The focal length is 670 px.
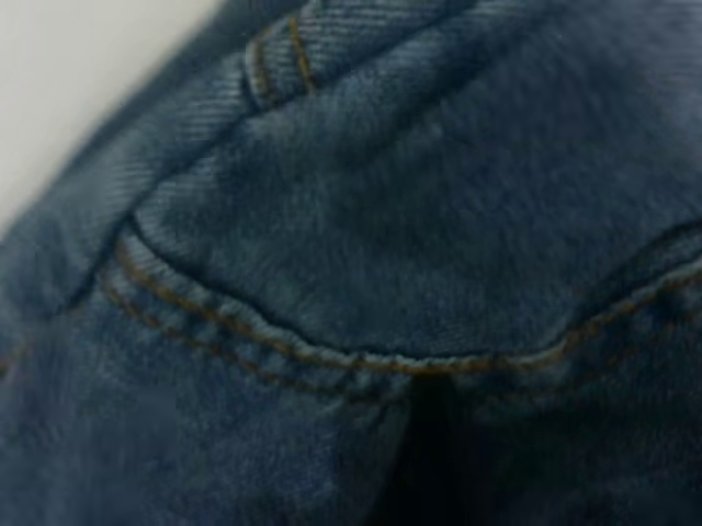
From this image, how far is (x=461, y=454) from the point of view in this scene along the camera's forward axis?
9.6 cm

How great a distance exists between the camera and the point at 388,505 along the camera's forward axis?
8.5cm

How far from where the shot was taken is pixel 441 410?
4.36 inches

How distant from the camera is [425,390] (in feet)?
0.39

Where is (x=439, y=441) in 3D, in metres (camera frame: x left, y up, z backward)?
(-0.012, -0.026, -0.101)

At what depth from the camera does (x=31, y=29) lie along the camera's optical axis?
148 millimetres

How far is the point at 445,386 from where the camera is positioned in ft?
0.40

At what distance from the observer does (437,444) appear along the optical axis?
0.328ft

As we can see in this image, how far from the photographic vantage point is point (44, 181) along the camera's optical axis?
0.14m

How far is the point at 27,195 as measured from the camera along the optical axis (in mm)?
146
